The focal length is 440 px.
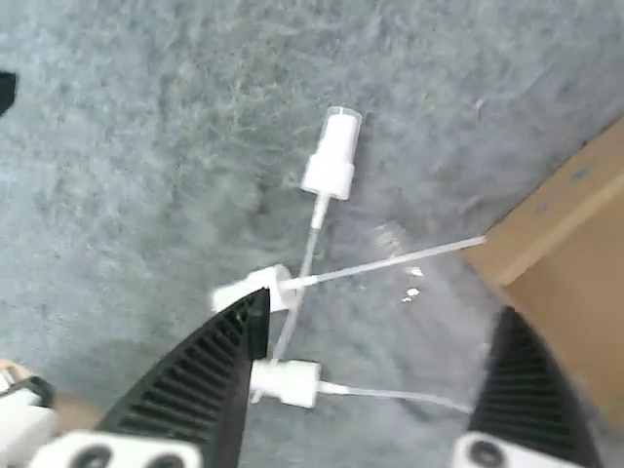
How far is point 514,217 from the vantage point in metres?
0.215

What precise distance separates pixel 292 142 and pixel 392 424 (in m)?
0.164

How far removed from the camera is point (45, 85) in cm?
21.9

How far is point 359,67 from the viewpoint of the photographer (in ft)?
0.701

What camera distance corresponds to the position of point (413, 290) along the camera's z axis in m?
0.232

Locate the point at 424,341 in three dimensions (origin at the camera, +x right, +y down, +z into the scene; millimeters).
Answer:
(56, 57, 237)

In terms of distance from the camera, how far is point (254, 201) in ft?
0.747

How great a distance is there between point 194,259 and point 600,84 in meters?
0.220

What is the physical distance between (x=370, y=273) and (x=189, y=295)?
9.8 cm

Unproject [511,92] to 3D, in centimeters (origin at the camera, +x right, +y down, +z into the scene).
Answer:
(9.3, -6.9, 21.4)

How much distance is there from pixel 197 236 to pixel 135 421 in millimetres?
158

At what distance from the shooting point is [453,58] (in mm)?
212

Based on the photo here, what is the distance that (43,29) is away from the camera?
0.214 m

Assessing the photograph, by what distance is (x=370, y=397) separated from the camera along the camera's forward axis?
24.4cm

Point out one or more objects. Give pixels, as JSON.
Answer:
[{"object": "faint clear bottle", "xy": [400, 257]}]
